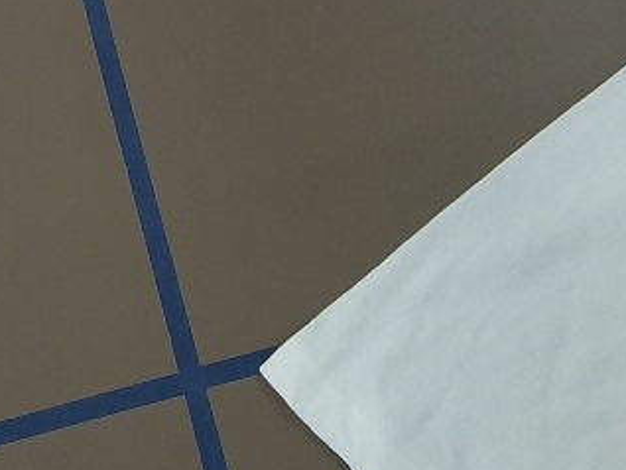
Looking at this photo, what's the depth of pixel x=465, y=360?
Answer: 0.408 m
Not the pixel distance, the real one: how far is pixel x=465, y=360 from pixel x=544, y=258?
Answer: 0.057 m
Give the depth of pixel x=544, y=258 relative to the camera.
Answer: 0.419 m
